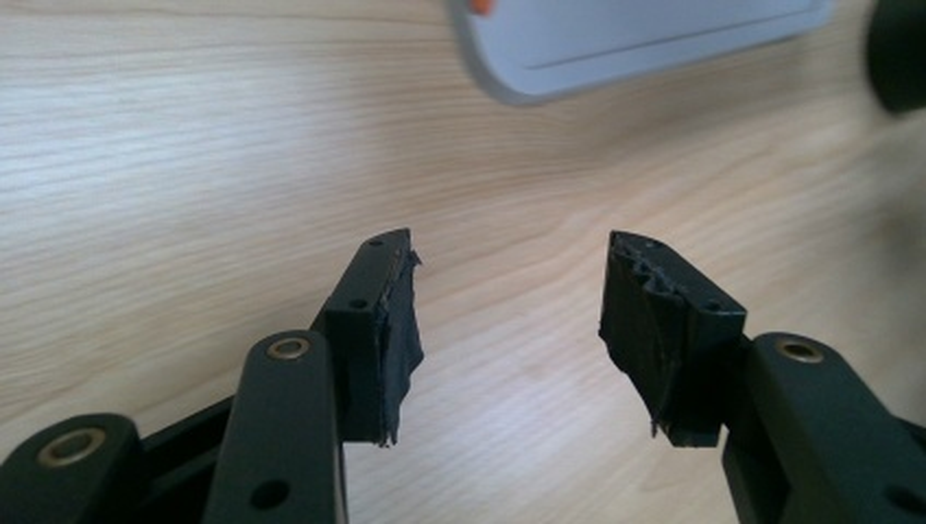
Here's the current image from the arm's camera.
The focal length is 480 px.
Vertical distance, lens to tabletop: 15.0 centimeters
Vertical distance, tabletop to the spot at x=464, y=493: 0.0 centimeters
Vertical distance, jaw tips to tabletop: 5.6 centimeters
